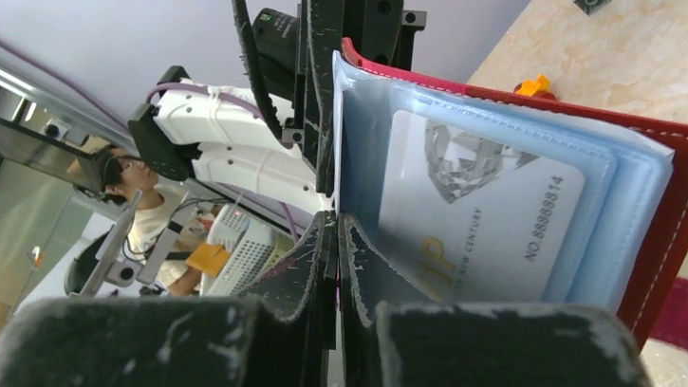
Compared with the red cover @ (685, 188), the jaws are further to the left in the image.
Horizontal side of the fingertips where the whitish credit card @ (476, 208) appears: right
